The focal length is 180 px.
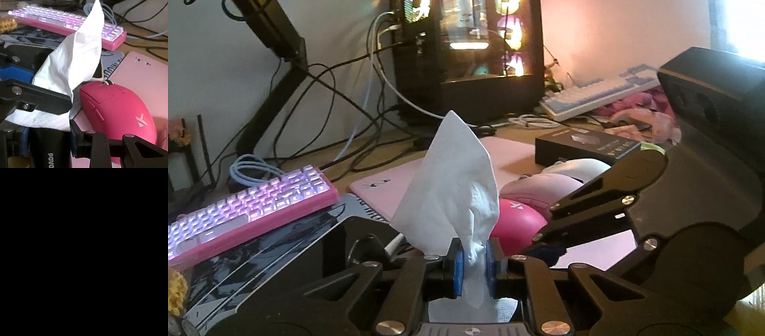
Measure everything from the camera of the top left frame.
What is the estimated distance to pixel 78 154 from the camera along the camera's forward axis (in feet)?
0.331

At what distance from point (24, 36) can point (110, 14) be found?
1.131ft

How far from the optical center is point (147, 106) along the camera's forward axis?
0.770 ft

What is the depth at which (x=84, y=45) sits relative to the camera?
0.399ft

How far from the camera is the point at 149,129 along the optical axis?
0.151m

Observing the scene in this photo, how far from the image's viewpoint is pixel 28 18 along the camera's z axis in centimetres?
40.4

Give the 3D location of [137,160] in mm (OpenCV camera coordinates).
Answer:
(24, 32, 68)

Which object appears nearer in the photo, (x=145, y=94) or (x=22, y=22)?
(x=145, y=94)

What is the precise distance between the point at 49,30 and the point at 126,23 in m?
0.331

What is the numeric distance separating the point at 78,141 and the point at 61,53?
0.060 metres

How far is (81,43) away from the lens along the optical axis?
120 mm

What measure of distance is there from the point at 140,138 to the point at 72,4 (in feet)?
2.126

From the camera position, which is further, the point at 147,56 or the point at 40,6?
the point at 40,6

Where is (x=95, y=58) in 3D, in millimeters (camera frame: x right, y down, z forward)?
(9, -19, 133)

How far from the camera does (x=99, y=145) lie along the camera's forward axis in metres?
0.086

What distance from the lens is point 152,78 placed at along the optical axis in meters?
0.301

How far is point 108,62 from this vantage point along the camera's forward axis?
318 millimetres

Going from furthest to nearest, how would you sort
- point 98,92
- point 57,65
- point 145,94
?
1. point 145,94
2. point 98,92
3. point 57,65

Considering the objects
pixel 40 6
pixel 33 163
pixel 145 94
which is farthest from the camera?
pixel 40 6

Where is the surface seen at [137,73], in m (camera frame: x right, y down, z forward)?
(0.095, -0.019, 0.305)

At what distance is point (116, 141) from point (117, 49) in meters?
0.312

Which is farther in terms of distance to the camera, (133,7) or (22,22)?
(133,7)

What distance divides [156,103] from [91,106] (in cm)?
11.8
